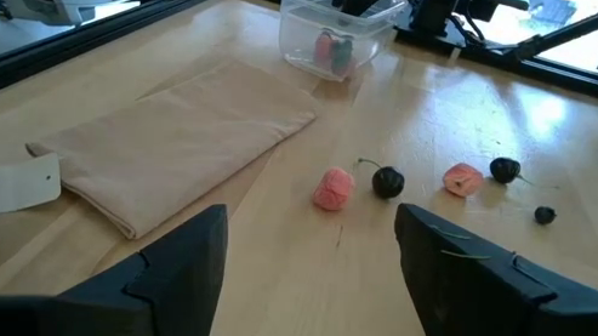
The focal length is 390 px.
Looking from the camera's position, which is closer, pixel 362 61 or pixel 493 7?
pixel 362 61

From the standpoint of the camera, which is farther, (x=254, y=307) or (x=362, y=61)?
(x=362, y=61)

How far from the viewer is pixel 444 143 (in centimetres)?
42.2

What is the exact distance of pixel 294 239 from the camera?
26.5 cm

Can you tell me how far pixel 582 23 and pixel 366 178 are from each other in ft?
1.657

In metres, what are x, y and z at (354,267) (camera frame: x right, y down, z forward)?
(0.036, 0.064, 0.259)

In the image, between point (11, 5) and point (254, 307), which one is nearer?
point (254, 307)

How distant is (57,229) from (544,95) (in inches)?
25.98

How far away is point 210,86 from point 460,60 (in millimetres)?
470

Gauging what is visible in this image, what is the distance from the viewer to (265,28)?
0.587 meters

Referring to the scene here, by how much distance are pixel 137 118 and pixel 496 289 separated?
11.74 inches

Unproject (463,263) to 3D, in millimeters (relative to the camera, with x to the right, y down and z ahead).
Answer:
(30, 18, 75)

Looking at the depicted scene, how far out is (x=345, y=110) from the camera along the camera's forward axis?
43.1 cm

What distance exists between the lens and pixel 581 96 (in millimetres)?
647

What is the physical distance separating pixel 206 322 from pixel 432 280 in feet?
0.166

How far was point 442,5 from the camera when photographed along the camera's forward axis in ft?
2.100

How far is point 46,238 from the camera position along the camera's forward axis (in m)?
0.218

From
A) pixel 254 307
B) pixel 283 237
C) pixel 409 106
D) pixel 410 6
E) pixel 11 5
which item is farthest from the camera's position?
pixel 11 5

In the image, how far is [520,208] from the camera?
1.176ft

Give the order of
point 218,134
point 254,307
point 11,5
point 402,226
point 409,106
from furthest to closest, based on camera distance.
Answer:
point 11,5, point 409,106, point 218,134, point 254,307, point 402,226

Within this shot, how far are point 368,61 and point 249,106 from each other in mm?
260

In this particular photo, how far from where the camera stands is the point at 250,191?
0.958 feet

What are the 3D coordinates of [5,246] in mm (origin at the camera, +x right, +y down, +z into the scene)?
(-163, 44, 208)
